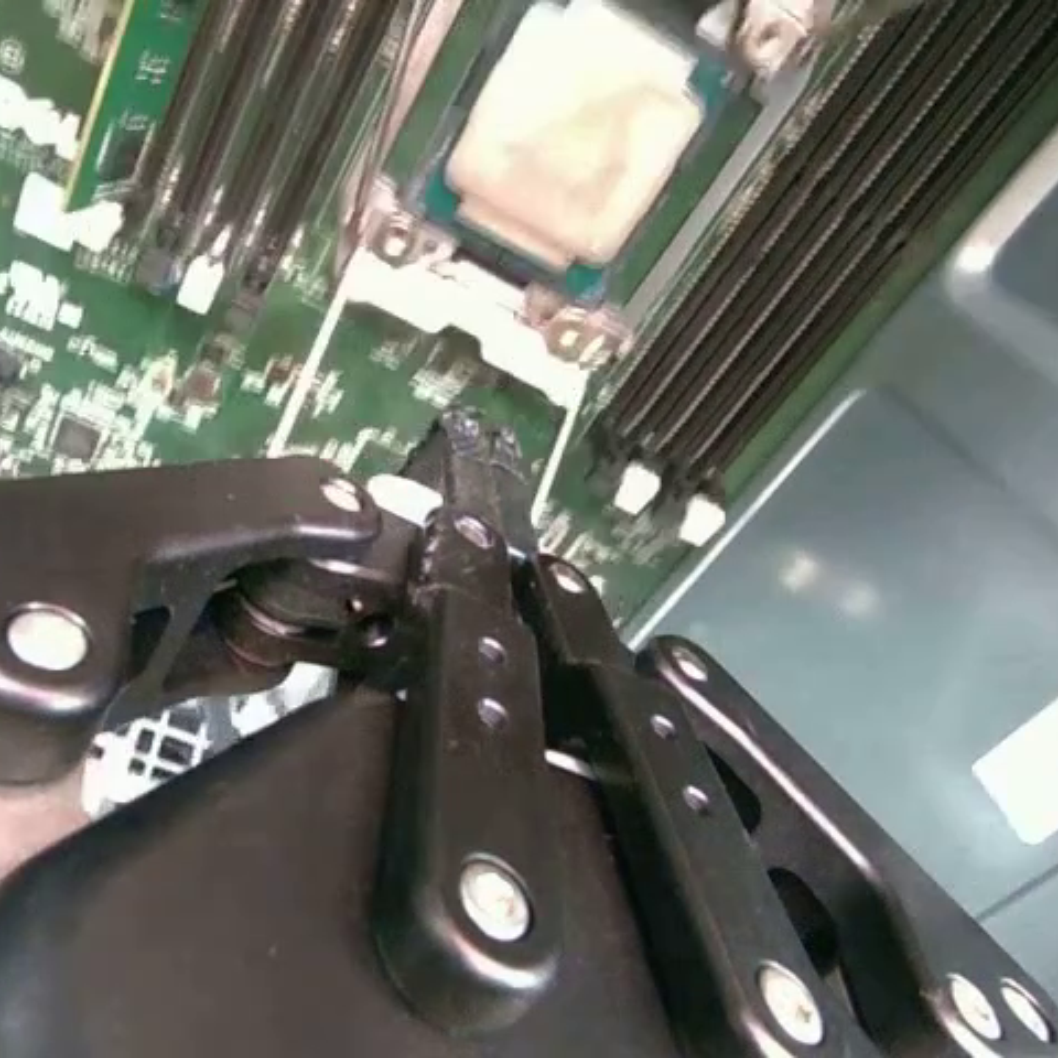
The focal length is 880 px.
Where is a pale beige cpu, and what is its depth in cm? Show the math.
Location: (574, 133)
Edges: (485, 79), (661, 184)
Size in the image = √((661 − 485)² + (184 − 79)²) = 205 px
Actual size ≈ 4.3 cm
Depth = focal length × actual size ÷ size in the image = 880 × 4.3 ÷ 205 = 18.5 cm
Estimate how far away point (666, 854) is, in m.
0.076
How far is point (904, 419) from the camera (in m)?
0.194
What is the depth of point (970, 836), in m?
0.143
